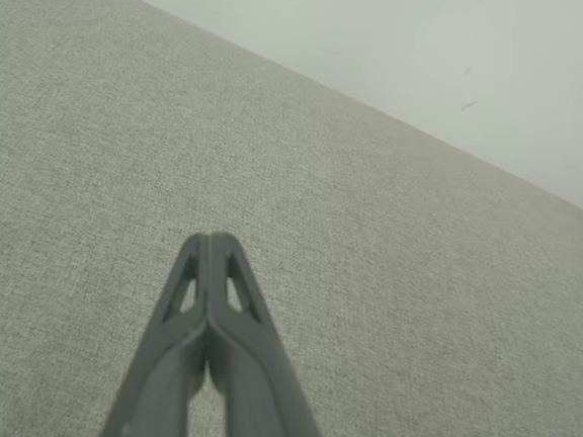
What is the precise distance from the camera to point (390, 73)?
2.041ft

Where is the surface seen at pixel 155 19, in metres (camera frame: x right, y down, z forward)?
(-0.107, -0.158, 0.371)

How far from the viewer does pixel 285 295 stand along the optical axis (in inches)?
8.98

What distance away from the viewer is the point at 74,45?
0.28 metres

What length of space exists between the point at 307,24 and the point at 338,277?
412 mm

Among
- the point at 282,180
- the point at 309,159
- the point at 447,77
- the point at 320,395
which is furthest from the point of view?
the point at 447,77

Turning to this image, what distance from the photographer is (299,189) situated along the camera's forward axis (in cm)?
28.6

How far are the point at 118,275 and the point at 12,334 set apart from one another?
46 mm

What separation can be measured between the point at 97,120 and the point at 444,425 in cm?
21.8

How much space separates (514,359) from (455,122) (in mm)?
445

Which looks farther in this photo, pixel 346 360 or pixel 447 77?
pixel 447 77

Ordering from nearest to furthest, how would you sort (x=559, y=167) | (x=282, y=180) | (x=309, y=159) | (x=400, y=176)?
(x=282, y=180) → (x=309, y=159) → (x=400, y=176) → (x=559, y=167)

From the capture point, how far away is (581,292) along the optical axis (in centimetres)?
37.8

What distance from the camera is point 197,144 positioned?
10.61 inches

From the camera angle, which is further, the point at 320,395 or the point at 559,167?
the point at 559,167

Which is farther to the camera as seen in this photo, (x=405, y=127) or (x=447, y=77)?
(x=447, y=77)

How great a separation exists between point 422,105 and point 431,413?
492 mm

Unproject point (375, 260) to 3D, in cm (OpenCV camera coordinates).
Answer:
(4.3, 2.2, 27.6)

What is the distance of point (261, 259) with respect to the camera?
0.23m

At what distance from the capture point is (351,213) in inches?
11.65

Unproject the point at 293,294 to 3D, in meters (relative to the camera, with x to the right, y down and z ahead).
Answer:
(0.000, 0.035, 0.230)

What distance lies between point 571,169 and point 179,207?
0.66 meters

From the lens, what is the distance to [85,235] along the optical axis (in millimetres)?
195
